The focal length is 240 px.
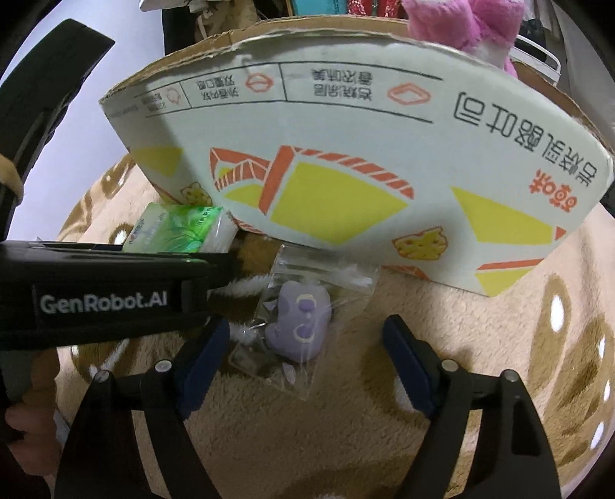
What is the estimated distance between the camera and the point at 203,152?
0.092 meters

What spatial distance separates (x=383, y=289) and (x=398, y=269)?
0.045 ft

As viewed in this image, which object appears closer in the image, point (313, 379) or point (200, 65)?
point (200, 65)

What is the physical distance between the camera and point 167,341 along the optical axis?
0.128 meters

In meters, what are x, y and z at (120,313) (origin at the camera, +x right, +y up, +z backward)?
(-0.046, -0.015, -0.044)

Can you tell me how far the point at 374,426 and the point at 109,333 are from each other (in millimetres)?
117

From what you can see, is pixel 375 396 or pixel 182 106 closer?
pixel 182 106

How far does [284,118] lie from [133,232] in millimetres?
127

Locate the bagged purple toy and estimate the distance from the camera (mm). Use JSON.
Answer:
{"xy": [298, 326], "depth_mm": 107}

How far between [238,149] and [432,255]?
0.096 metres

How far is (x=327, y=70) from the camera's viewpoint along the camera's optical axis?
0.046 metres

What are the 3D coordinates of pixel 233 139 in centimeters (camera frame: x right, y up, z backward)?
(-2.8, 4.4, -8.0)

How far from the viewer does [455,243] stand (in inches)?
3.38

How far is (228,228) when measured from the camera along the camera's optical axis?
0.422 feet

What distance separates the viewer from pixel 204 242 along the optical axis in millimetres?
114

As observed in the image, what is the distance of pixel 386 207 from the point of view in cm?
8.5

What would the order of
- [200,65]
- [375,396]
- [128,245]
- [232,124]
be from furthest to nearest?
[128,245] → [375,396] → [232,124] → [200,65]

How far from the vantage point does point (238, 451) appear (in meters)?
0.091
